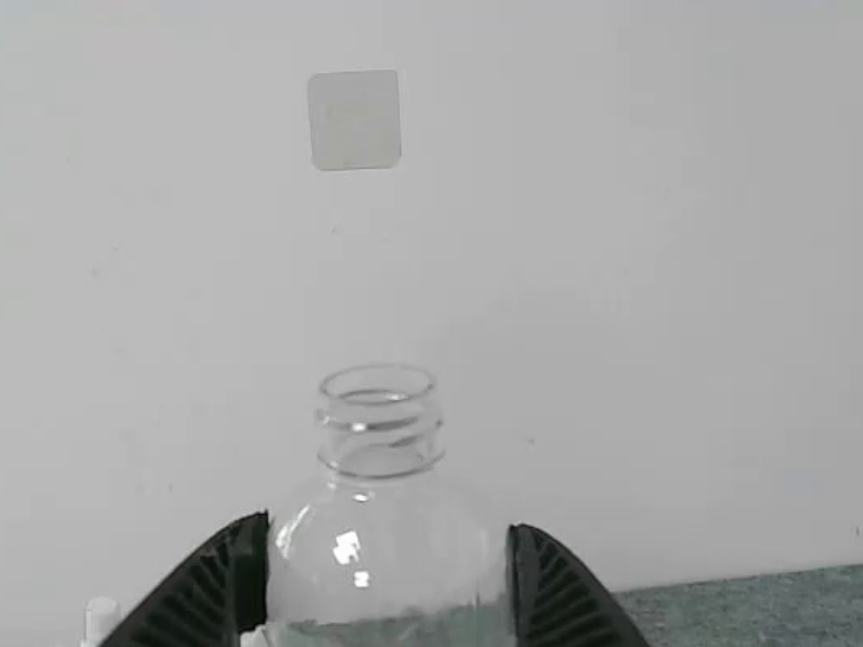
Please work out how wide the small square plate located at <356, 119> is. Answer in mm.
About 61 millimetres.
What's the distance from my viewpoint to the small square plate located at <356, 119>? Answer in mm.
About 499 millimetres.
